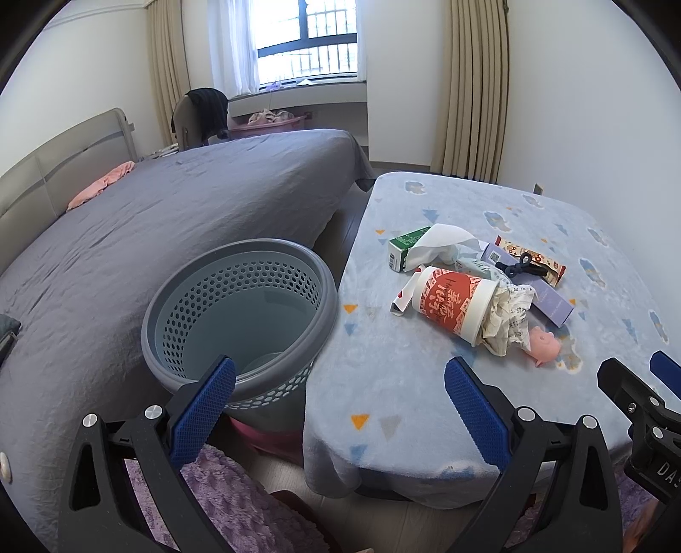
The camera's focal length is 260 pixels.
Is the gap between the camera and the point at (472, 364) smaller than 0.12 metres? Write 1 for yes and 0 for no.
0
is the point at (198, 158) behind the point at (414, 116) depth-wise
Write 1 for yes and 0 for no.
0
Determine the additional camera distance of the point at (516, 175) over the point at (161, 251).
0.92 metres
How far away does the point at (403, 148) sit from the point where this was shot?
1.85 metres
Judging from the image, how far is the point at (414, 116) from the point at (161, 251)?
1.96 metres
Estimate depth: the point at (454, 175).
1.76 metres
